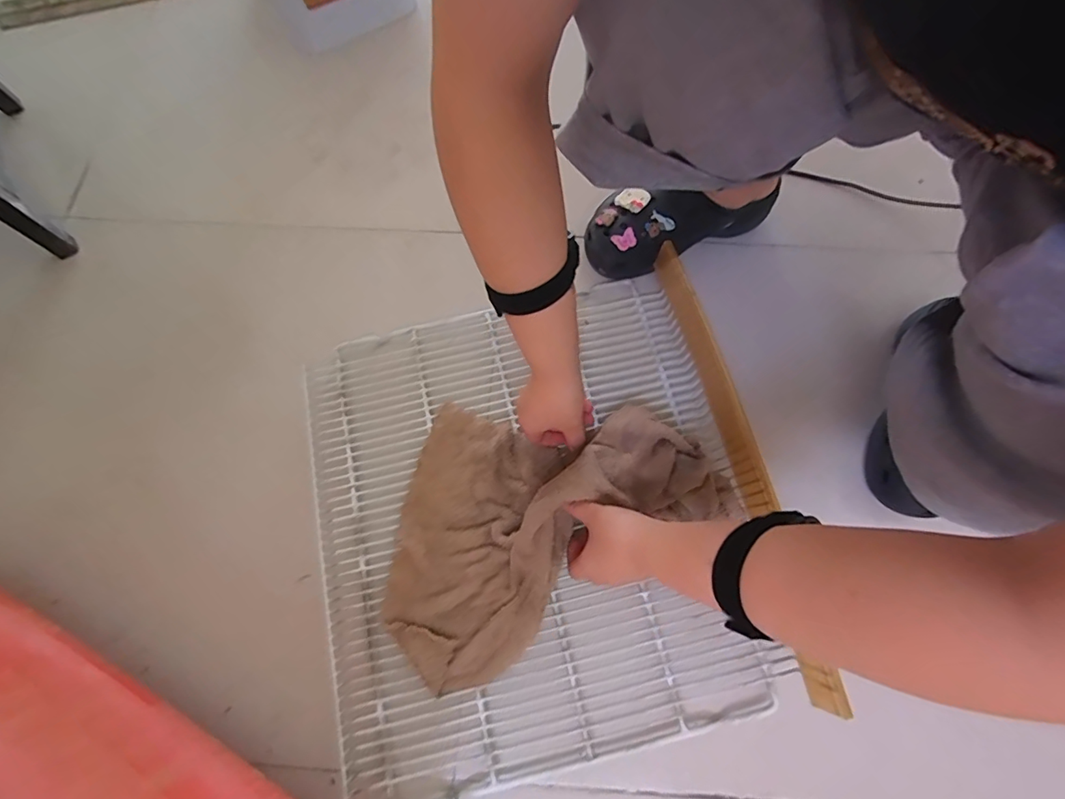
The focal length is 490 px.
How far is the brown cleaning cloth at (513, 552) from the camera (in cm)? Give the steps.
Edges: (402, 651), (698, 443)
Real size ≈ 35.8 cm
Size in the image = √((698 - 402)² + (651 - 443)²) = 362 px
Distance = focal length · real size / size in the image = 490 · 35.8 / 362 = 48.5 cm
